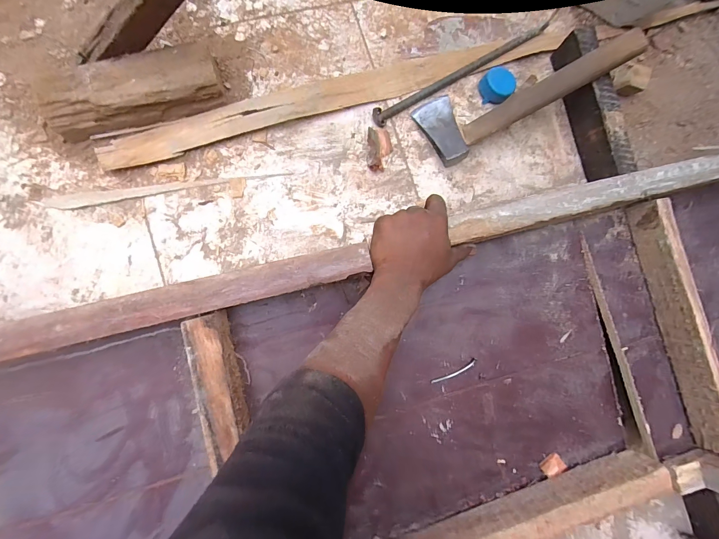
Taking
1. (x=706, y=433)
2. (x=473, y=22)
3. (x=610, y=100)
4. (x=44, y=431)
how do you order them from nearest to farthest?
(x=44, y=431)
(x=706, y=433)
(x=610, y=100)
(x=473, y=22)

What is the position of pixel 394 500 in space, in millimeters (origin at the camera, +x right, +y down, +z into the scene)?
(45, 300, 443)

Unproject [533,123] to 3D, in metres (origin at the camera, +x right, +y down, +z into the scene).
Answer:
(0.295, -0.248, 0.579)

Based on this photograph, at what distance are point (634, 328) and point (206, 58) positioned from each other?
2.325 feet

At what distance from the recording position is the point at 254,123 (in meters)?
0.517

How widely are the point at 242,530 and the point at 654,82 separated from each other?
0.888 m

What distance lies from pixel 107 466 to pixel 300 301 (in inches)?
11.53

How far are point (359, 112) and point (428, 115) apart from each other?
0.367 ft

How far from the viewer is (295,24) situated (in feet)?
1.799

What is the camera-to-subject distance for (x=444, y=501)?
18.09 inches

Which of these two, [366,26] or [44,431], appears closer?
[44,431]

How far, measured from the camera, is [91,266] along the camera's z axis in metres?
0.473

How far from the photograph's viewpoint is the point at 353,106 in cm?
54.2

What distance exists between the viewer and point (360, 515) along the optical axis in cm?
43.8

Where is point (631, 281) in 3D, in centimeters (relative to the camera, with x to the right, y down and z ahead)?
(38.4, 1.7, 48.2)

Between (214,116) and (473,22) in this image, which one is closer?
(214,116)

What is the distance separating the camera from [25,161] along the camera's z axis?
475mm

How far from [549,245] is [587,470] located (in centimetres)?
31.3

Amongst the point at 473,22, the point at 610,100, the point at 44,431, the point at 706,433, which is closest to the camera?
the point at 44,431

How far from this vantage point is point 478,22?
23.07 inches

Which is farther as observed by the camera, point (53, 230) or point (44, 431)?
point (53, 230)

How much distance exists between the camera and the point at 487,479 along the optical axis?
46.5 cm

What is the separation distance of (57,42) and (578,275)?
2.731 ft
